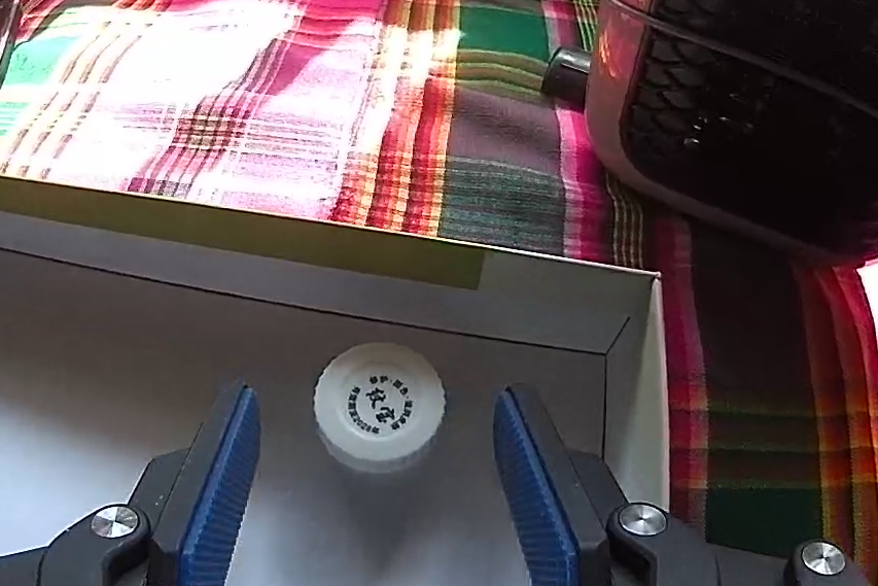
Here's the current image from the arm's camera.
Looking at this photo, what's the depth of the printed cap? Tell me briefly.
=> About 12.3 centimeters.
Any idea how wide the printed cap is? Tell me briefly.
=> Something like 2.6 centimeters.
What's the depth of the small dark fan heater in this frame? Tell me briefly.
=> About 11.0 centimeters.
